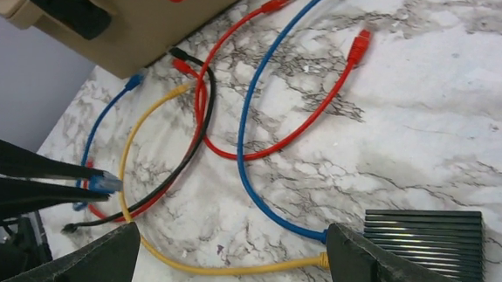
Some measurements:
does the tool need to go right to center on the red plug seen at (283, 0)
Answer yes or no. yes
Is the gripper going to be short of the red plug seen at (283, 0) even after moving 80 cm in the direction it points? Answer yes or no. no
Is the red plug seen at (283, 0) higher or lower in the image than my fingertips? higher
